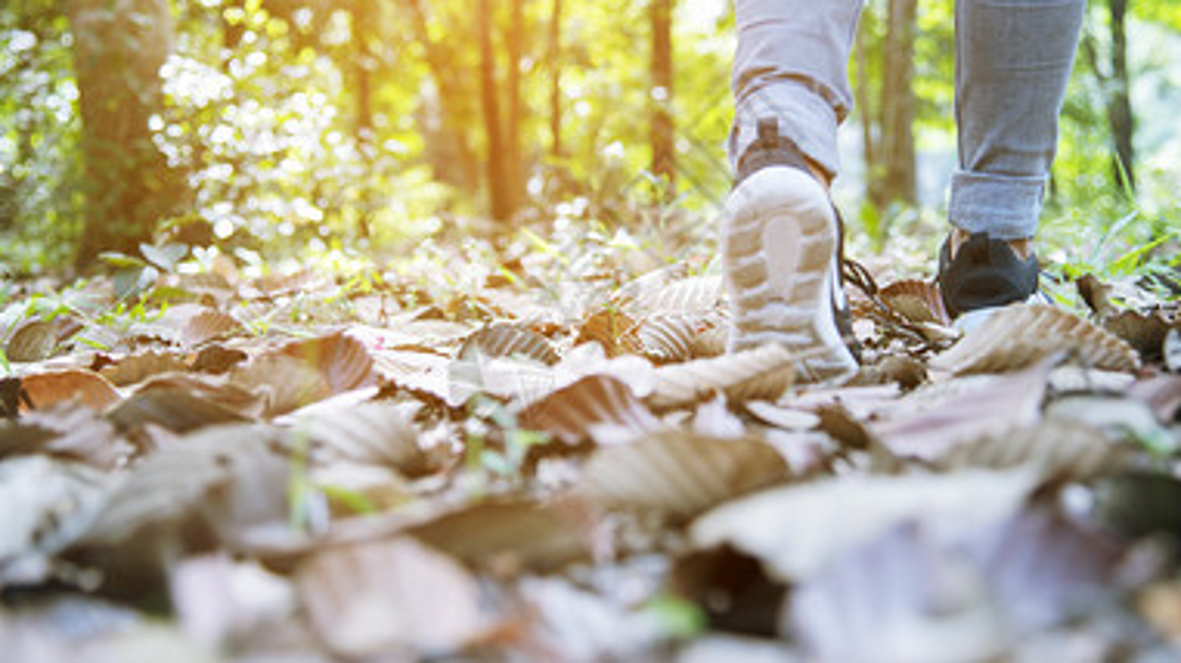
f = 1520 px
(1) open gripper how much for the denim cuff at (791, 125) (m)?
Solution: 0.096 meters.
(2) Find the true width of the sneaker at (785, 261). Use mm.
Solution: 104 millimeters.
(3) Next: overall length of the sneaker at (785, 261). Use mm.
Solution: 231 millimeters.
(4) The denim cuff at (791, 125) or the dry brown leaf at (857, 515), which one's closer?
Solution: The dry brown leaf.
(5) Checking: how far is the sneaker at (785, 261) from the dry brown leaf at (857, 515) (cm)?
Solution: 47.0 centimeters.
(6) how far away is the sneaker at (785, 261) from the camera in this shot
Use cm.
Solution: 133.0 centimeters.
